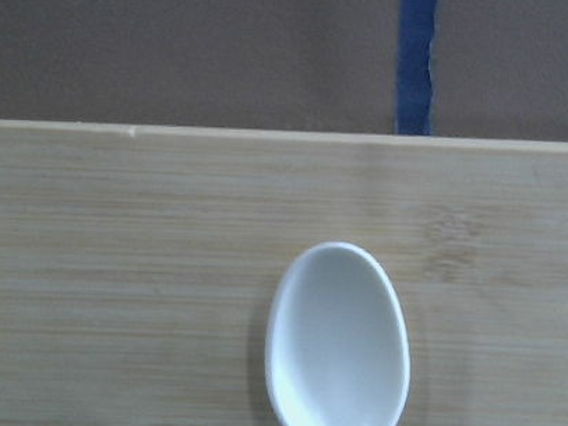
**Question:** Taking depth into account, what's the distance between the spot at 124,328 and the spot at 205,375?
**Answer:** 2.3 centimeters.

**Question:** Is there a spoon in view? Write 1 for yes and 0 for no.
**Answer:** 1

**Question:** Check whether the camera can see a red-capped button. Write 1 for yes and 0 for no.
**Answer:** 0

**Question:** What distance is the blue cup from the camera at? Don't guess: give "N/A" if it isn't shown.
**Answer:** N/A

